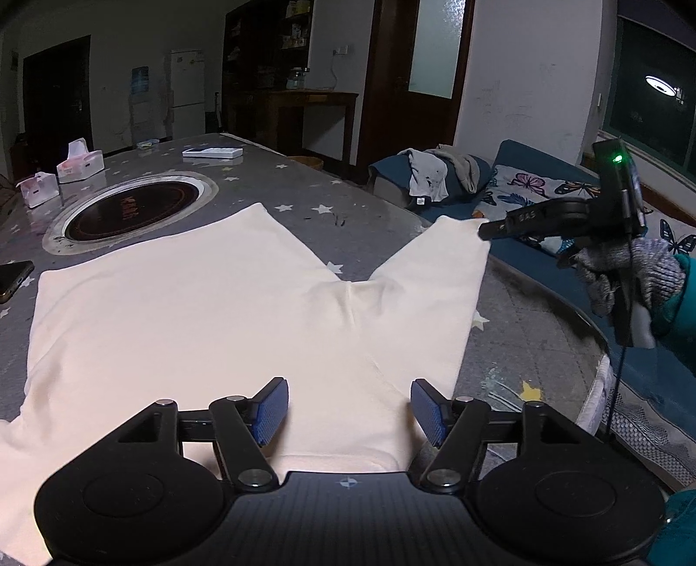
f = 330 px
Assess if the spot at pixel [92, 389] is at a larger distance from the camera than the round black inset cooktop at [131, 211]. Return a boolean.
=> False
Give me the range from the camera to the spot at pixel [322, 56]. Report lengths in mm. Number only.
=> 2257
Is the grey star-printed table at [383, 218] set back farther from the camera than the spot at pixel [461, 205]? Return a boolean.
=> False
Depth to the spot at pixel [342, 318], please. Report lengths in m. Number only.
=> 0.232
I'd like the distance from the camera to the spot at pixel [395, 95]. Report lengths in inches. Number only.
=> 86.0
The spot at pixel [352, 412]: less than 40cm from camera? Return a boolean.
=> True
